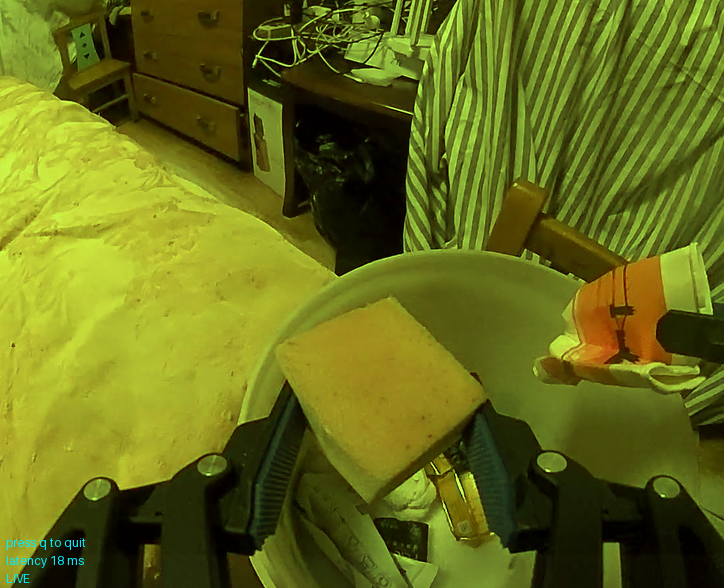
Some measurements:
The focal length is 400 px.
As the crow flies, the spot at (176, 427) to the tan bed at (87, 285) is 12.9 cm.
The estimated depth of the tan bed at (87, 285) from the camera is 23.4 cm.
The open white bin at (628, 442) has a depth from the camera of 21.8 cm.
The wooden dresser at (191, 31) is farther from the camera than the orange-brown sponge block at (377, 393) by 90.0 cm.
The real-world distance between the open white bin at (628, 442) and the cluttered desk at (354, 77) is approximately 83.3 cm.
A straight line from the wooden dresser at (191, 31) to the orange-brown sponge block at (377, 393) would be 136.7 cm long.
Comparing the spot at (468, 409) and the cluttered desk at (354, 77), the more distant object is the cluttered desk at (354, 77).
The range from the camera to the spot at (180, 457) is 18.1 cm.
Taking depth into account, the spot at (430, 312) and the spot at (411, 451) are 18.8 cm apart.
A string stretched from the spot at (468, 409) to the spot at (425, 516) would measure 24.3 cm.
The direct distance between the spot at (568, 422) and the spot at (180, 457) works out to 27.3 cm.
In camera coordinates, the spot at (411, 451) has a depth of 8.8 cm.
